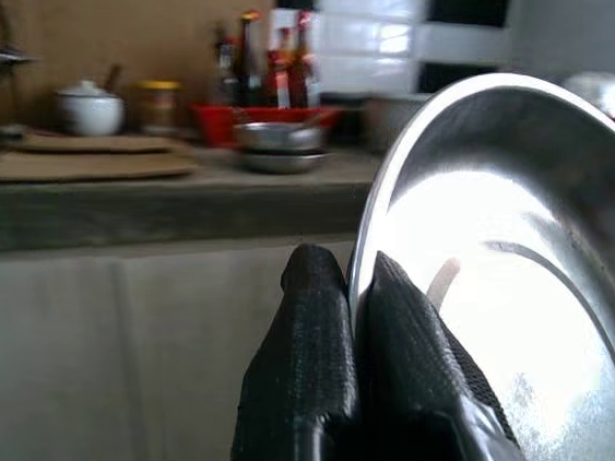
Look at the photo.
The camera sees point (551, 272) at a depth of 16.4 cm.
The camera sees point (427, 54) at a depth of 107.3 cm.
The camera sees point (511, 222) at a depth of 16.0 cm.
The camera sees point (379, 2) at a depth of 102.0 cm.
The camera sees point (483, 279) at a depth of 14.2 cm.
